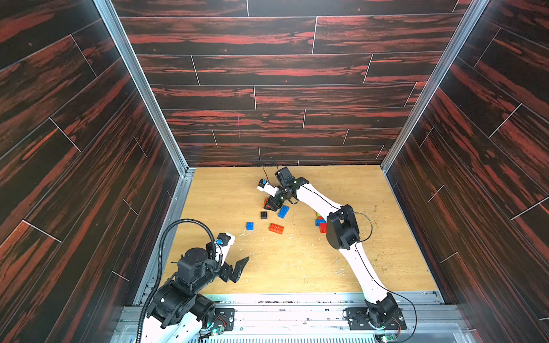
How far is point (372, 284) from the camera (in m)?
0.664
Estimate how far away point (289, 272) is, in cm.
86.1
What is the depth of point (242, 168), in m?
1.238
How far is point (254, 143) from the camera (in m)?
1.109
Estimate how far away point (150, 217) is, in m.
0.944
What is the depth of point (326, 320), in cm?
76.6
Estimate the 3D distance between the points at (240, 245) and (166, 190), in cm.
49.5
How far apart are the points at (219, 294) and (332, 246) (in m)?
0.476
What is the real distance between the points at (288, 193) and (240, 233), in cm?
32.5
